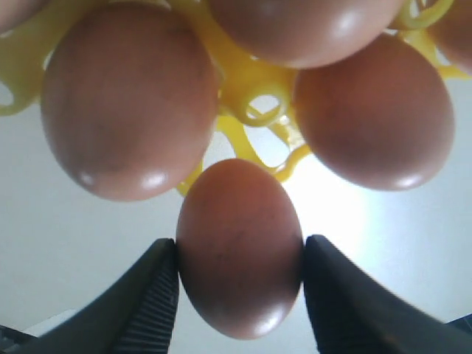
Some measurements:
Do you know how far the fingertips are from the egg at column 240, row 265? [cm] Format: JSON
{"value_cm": 2.1}
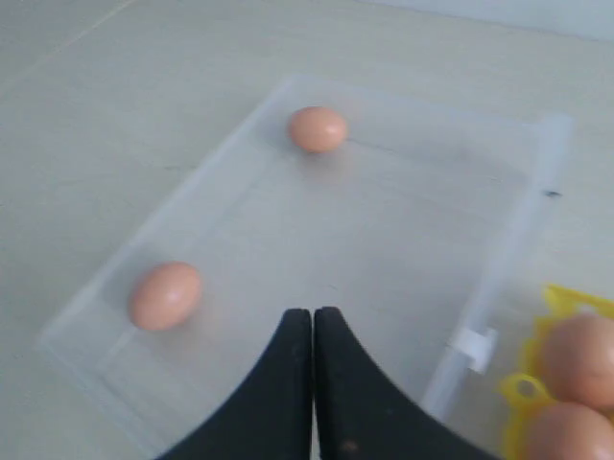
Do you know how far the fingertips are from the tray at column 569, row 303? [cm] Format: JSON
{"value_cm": 24.2}
